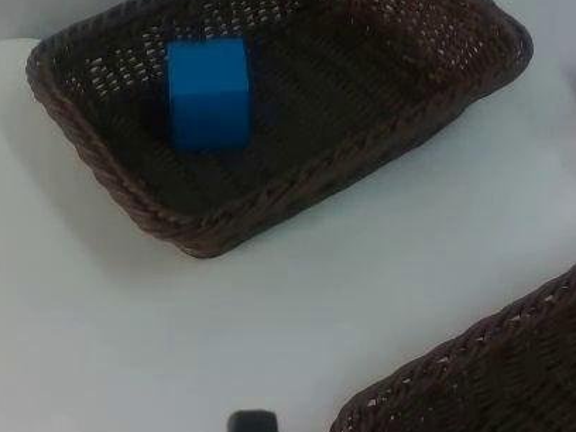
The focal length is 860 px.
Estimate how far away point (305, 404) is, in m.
0.485
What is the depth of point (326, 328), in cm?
51.5
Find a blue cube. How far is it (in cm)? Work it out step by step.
Location: (206, 71)
Opposite edges: (206, 42), (213, 148)
Size in pixels = sqrt((213 - 206)**2 + (148 - 42)**2) = 106 px
Actual size ~ 6.8 cm
Depth = focal length * actual size / size in pixels = 860 * 6.8 / 106 = 55.2 cm
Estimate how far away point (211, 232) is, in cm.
47.2
